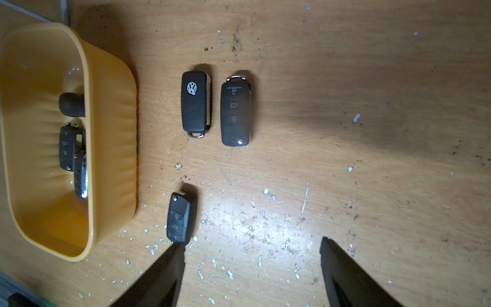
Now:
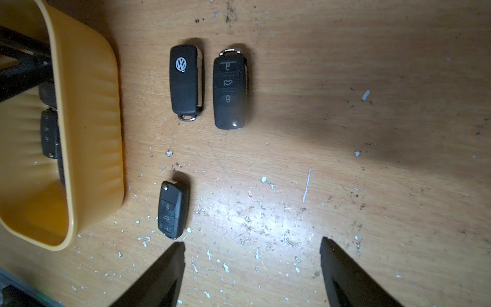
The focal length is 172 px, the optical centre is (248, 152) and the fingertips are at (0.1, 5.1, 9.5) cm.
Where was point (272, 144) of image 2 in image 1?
[273, 159]
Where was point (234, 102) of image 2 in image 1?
[240, 122]
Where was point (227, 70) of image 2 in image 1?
[234, 94]
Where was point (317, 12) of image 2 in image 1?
[313, 46]
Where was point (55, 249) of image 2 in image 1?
[73, 260]
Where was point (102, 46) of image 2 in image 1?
[127, 75]
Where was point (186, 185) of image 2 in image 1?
[193, 196]
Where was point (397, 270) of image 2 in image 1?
[388, 276]
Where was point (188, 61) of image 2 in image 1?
[199, 85]
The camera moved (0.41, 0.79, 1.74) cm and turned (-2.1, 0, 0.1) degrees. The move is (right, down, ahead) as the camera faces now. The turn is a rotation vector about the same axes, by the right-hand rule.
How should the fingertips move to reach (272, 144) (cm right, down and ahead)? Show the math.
Same point in image 1: (273, 159)
Lens distortion: small, but non-square pixels can throw off triangulation
Depth ~ 16.7 cm
Right of the camera = (x - centre x) * depth / focal length = (272 - 248) * 16.7 / 172 = 2.3 cm
Down from the camera = (y - centre y) * depth / focal length = (144 - 152) * 16.7 / 172 = -0.8 cm
Offset = (right, down, depth) - fingertips = (2.3, -0.8, 16.7) - (0.1, 5.1, 9.5) = (2.2, -5.9, 7.2) cm
Would closing now pinch that exact spot? no
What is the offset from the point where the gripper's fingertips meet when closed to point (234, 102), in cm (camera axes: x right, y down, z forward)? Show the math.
Same point in image 1: (240, 122)
Lens distortion: small
Without the rotation = (240, 122) rotated by (2.1, 0, -0.1) degrees = (240, 115)
Parallax in y = 115 - 102 = 13 px
Pixels from centre = 115 - 152 = -37 px
Depth = (focal length * move down - pixels from centre * move ahead) / parallax = (172 * 0.79 - (-37) * 1.74) / 13 = (135.88 - (-64.38)) / 13 = 200.26 / 13 = 15.4 cm
Right of the camera ~ -1.2 cm
Down from the camera ~ -4.2 cm
Offset = (right, down, depth) - fingertips = (-1.2, -4.2, 15.4) - (0.1, 5.1, 9.5) = (-1.3, -9.3, 5.9) cm
Would closing now pinch that exact spot? no
